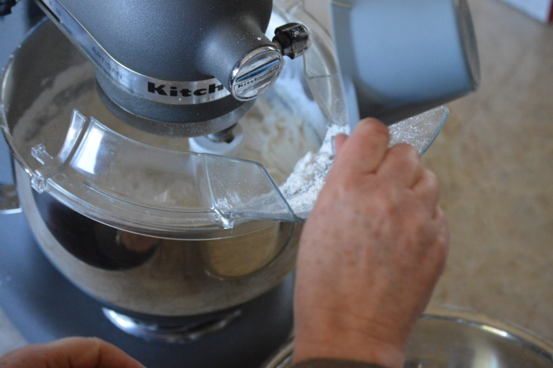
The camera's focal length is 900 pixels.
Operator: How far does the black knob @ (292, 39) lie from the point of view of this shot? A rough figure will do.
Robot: about 57 centimeters
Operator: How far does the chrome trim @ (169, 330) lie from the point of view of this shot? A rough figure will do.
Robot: about 72 centimeters
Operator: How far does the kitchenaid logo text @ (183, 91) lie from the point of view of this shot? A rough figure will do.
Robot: about 56 centimeters
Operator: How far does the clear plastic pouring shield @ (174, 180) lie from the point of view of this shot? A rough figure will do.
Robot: about 60 centimeters
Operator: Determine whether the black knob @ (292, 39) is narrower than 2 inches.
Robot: yes
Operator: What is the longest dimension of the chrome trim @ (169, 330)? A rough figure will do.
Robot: about 11 centimeters
